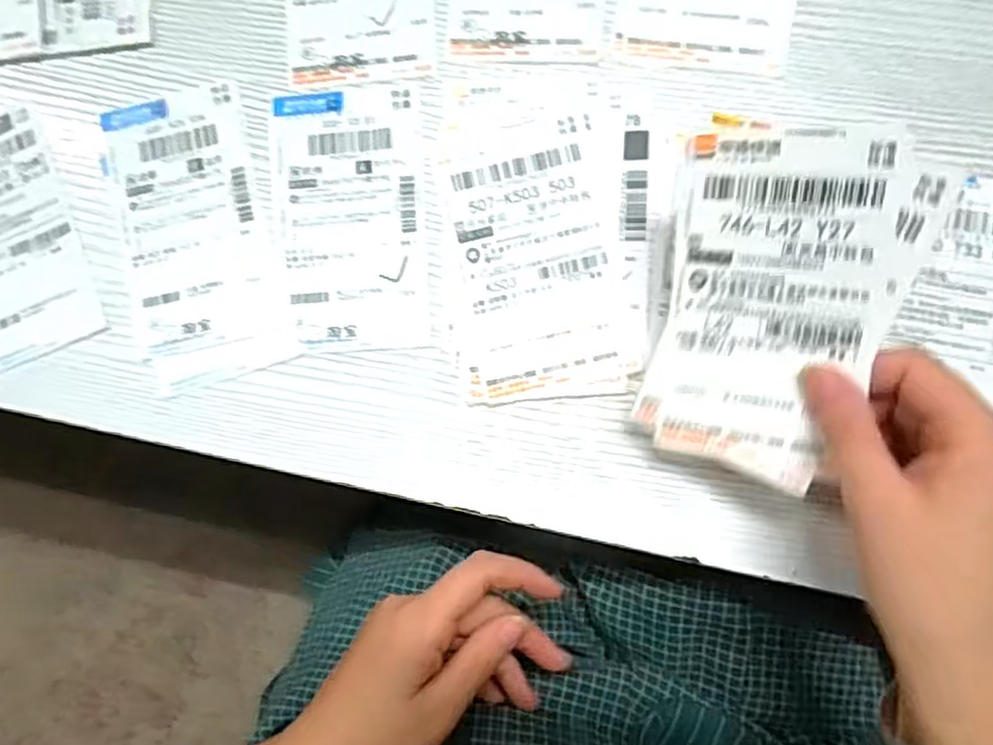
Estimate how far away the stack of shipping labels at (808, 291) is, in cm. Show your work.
Opposite edges: (856, 123), (736, 472)
Real span ≈ 14.5 cm
Span in the image = √((856 - 736)² + (472 - 123)²) = 369 px
Focal length ≈ 700 px
Distance from the camera = focal length · real span / span in the image = 700 · 14.5 / 369 = 27.5 cm
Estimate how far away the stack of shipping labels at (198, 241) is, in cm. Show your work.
Opposite edges: (159, 97), (227, 380)
Real span ≈ 14.7 cm
Span in the image = √((227 - 159)² + (380 - 97)²) = 291 px
Distance from the camera = focal length · real span / span in the image = 700 · 14.7 / 291 = 35.4 cm
